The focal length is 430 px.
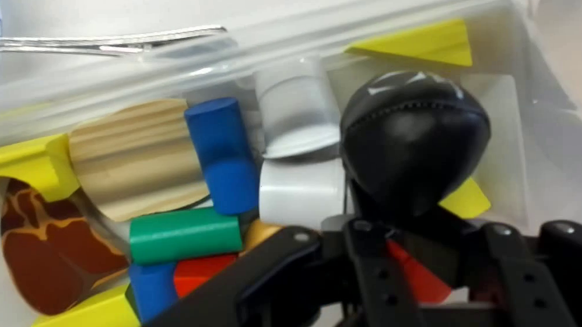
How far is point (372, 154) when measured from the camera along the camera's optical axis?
13.4cm

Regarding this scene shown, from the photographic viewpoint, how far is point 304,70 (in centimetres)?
21.1

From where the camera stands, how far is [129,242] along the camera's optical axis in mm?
247

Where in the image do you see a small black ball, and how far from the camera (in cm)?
[414, 142], 12.7 cm

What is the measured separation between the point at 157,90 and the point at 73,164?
0.064 meters

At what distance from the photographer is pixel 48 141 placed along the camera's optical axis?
0.227 meters

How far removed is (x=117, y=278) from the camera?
26.7cm

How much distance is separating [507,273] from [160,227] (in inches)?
7.74

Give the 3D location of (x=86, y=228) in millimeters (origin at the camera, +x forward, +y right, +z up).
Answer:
(255, -119, -38)

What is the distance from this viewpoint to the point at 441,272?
0.120 meters

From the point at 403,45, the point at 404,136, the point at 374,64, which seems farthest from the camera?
the point at 374,64

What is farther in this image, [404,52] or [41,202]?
[41,202]

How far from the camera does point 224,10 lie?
23.0 cm

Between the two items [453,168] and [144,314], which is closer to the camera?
[453,168]

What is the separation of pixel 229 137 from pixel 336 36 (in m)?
0.083

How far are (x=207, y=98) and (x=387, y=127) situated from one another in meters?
0.140

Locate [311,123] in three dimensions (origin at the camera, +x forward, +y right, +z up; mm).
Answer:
(210, 10, 20)

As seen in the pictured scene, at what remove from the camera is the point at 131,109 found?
241mm
